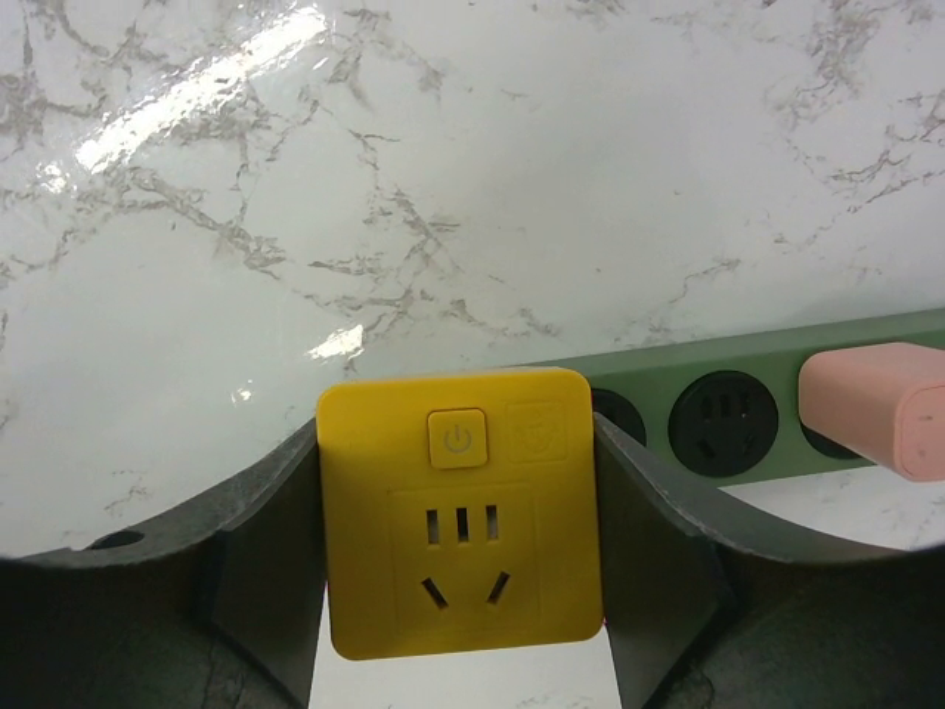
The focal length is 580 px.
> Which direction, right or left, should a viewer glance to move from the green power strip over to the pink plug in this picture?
right
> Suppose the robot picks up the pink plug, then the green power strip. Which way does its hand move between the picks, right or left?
left
